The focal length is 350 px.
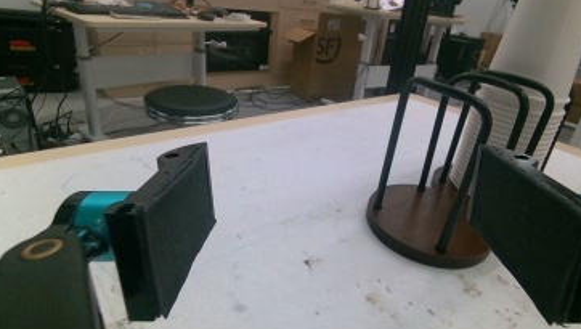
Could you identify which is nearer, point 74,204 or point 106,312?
point 74,204

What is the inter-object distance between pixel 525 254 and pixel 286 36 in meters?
2.775

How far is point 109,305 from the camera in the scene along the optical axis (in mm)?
201

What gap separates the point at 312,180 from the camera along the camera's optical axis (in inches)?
14.09

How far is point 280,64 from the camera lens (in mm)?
2812

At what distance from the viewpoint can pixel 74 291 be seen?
53 millimetres

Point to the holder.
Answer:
[427,225]

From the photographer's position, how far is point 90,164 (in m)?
0.345

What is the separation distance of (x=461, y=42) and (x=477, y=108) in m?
3.846

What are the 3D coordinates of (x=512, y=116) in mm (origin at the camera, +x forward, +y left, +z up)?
(287, -191, 41)

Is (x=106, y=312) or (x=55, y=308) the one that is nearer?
(x=55, y=308)

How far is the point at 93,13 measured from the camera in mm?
1362

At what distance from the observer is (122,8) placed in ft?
4.546

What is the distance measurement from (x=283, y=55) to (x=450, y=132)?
2401 millimetres

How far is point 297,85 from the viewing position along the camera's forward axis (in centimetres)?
271.7

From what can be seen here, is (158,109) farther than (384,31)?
No

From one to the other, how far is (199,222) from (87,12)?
157.3 cm

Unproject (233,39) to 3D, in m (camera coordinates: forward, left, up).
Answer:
(2.539, 0.411, 0.913)
